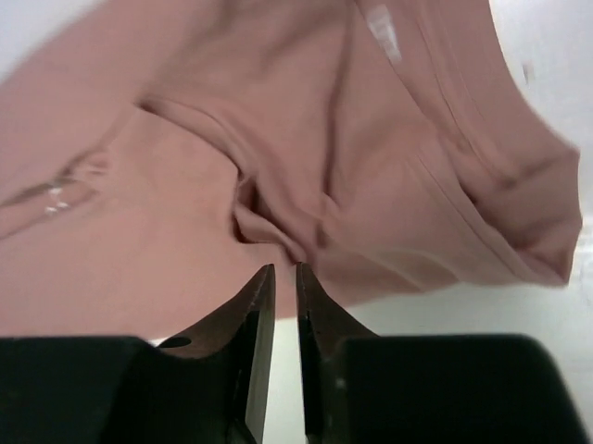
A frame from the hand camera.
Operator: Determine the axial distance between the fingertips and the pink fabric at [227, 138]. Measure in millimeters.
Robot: 104 millimeters or so.
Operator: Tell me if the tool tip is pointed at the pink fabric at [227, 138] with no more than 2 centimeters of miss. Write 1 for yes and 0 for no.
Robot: 0
